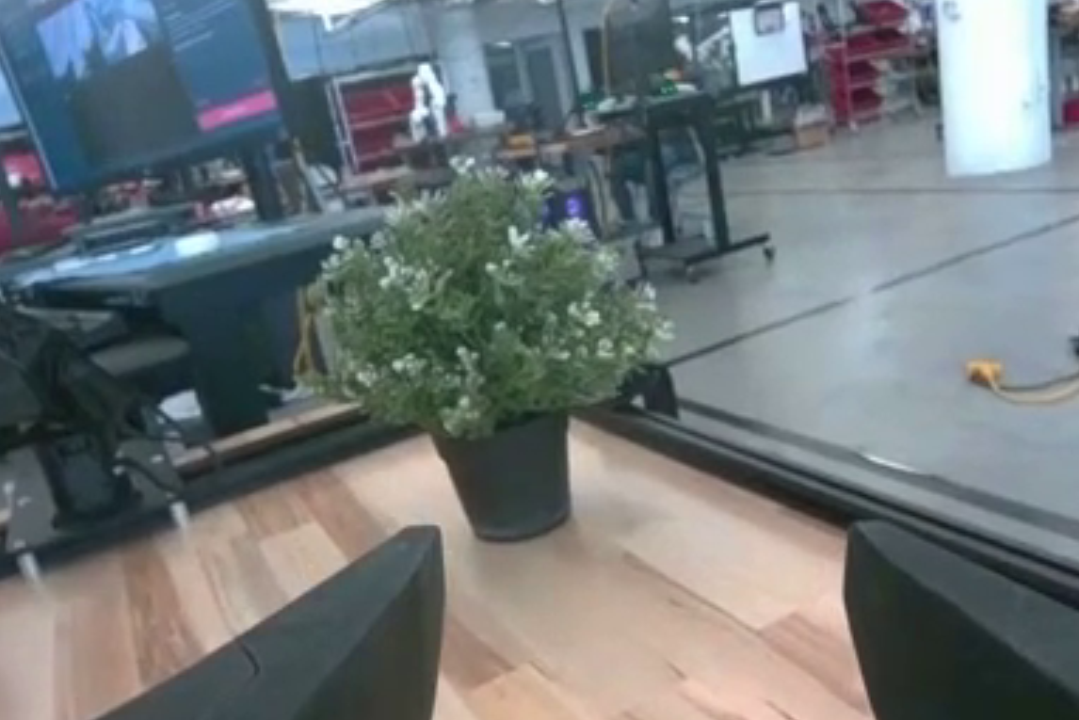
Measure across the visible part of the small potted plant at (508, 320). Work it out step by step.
Real size: about 14.5 cm
Endpoints: (411, 424), (589, 235)
Size in the image = sqrt((589 - 411)^2 + (424 - 235)^2) = 260 px
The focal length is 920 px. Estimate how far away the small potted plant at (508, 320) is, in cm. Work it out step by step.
Depth = focal length * real size / size in the image = 920 * 14.5 / 260 = 51.3 cm
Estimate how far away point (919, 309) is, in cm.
372.5
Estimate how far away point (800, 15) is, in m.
4.964
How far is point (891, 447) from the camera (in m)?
2.605
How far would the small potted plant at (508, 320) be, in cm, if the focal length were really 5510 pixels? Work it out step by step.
Depth = focal length * real size / size in the image = 5510 * 14.5 / 260 = 307.3 cm
